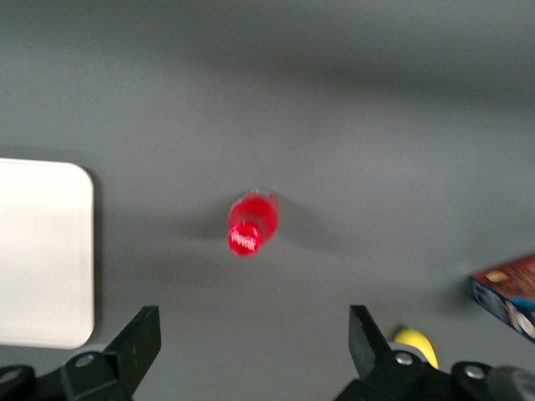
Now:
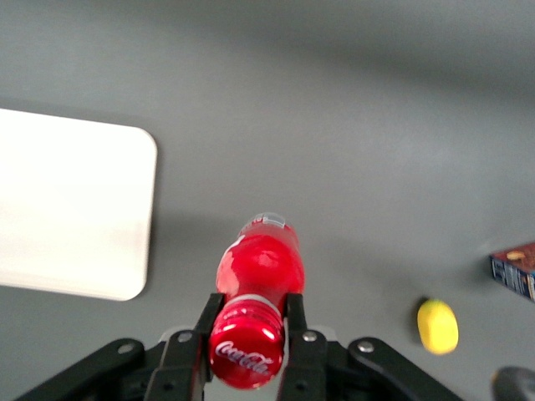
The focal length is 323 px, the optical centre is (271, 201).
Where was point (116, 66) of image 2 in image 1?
[45, 98]
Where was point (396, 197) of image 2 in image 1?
[359, 218]
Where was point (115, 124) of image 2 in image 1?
[49, 159]
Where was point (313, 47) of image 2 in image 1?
[253, 62]
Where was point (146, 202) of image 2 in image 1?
[88, 241]
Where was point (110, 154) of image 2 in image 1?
[46, 192]
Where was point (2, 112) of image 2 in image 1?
out of view
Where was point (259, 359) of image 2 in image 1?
moved
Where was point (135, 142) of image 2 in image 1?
[70, 178]
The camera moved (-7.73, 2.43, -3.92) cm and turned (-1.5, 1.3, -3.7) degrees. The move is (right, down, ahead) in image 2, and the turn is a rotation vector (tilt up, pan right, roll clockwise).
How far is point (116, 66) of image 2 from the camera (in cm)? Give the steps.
Same point in image 1: (45, 98)
Lens distortion: small
Without the rotation = (45, 98) rotated by (1.5, -1.3, 3.7) degrees = (39, 72)
Parallax in x = 39 - 116 = -77 px
Pixels from centre = 39 - 271 = -232 px
Depth = (focal length · move right - pixels from centre · move ahead) / parallax = (323 · (-7.73) - (-232) · (-3.92)) / (-77) = (-2496.79 - 909.44) / (-77) = -3406.23 / (-77) = 44.2 cm
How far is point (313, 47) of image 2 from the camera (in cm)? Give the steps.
Same point in image 1: (253, 62)
Lens distortion: small
Without the rotation = (253, 62) rotated by (1.5, -1.3, 3.7) degrees = (255, 51)
Parallax in x = 255 - 313 = -58 px
Pixels from centre = 255 - 271 = -16 px
Depth = (focal length · move right - pixels from centre · move ahead) / parallax = (323 · (-7.73) - (-16) · (-3.92)) / (-58) = (-2496.79 - 62.72) / (-58) = -2559.51 / (-58) = 44.1 cm
